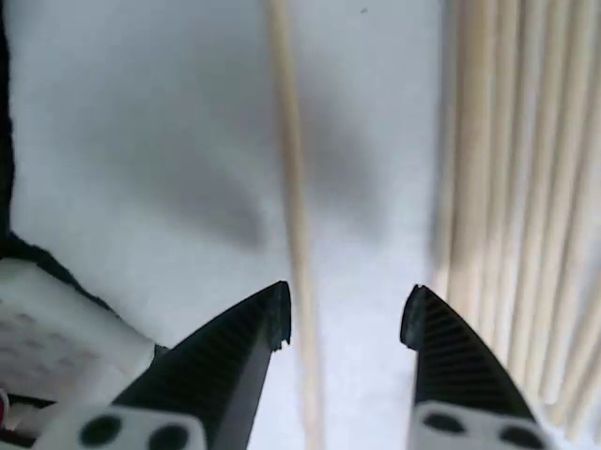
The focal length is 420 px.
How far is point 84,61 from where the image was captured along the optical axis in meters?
0.120

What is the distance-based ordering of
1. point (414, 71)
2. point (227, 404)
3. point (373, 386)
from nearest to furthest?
point (227, 404) < point (414, 71) < point (373, 386)

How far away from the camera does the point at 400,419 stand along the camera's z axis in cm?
18.7

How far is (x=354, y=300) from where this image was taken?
0.159 metres

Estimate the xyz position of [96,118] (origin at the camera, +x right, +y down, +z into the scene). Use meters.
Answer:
(-0.063, -0.032, 0.127)

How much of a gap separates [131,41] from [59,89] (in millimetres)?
26

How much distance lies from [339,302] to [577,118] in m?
0.100

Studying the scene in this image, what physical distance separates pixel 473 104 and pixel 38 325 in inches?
6.19

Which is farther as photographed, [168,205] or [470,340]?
[168,205]

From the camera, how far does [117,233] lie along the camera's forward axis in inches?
5.59

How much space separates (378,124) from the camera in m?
0.132

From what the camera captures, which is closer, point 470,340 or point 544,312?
point 470,340

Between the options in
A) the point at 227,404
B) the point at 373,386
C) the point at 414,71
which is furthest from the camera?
the point at 373,386

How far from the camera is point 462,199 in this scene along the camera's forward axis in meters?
0.144

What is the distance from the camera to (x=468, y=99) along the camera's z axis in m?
0.131

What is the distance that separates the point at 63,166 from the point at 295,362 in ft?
0.356

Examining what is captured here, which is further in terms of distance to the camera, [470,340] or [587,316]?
[587,316]

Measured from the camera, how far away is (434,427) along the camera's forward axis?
74 mm

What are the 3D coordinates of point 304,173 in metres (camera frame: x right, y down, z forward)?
(-0.001, -0.017, 0.137)

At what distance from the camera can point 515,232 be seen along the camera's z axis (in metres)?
0.150

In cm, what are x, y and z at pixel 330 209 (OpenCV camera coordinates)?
(0.7, -0.5, 14.3)

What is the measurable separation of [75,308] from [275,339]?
2.86 inches

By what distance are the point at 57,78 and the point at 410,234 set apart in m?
0.120
